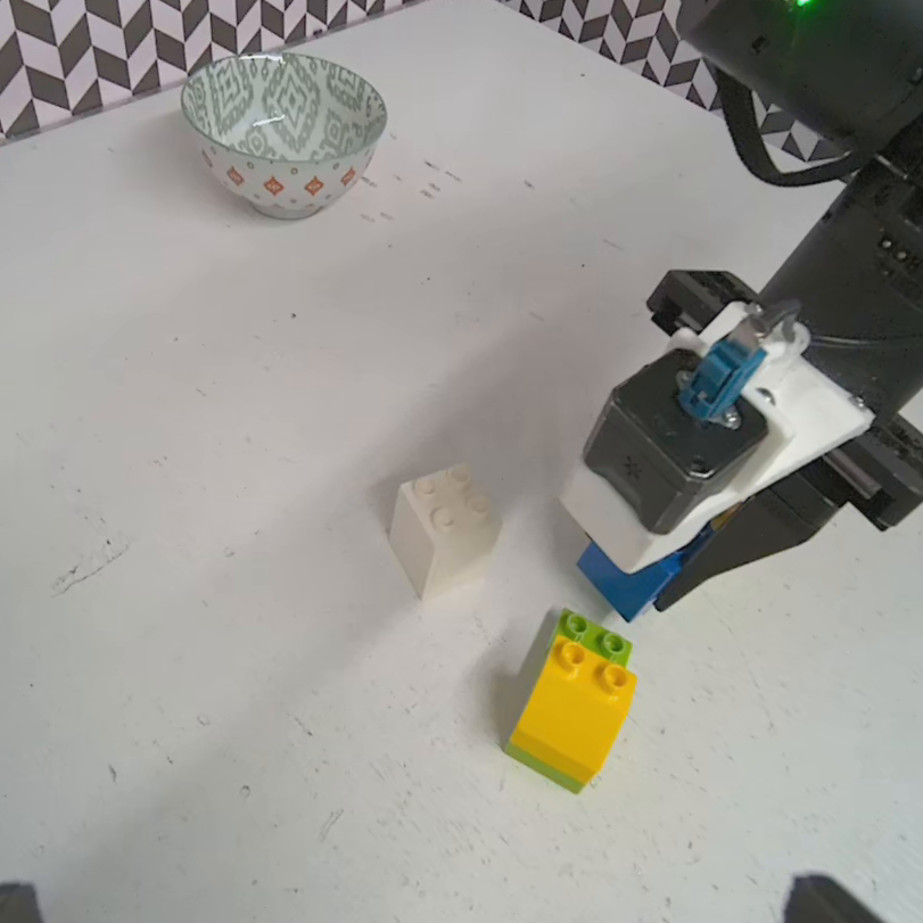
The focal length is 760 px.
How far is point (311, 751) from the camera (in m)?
0.272
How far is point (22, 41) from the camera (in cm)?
45.6
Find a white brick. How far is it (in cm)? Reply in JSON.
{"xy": [445, 528], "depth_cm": 29.7}
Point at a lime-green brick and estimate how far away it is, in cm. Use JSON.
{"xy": [595, 635], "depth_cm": 27.9}
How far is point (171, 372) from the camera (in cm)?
37.4
